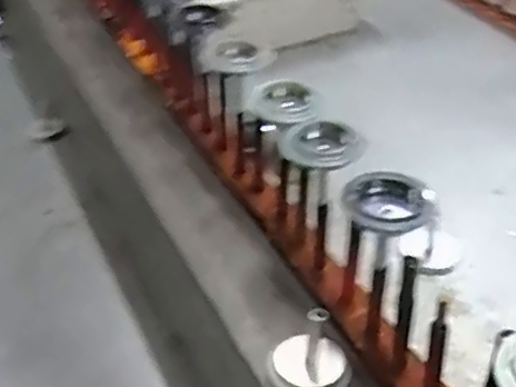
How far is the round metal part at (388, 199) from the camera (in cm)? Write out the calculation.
Edge pixels: (343, 203), (434, 203)
True size ≈ 8.1 cm
Apparent size = 434 − 343 = 91 px
Focal length ≈ 700 px
Distance = focal length × true size / apparent size = 700 × 8.1 / 91 = 62.3 cm
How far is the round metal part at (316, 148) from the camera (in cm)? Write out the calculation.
Edge pixels: (278, 145), (365, 145)
True size ≈ 8.7 cm
Apparent size = 365 − 278 = 87 px
Distance = focal length × true size / apparent size = 700 × 8.7 / 87 = 70.0 cm
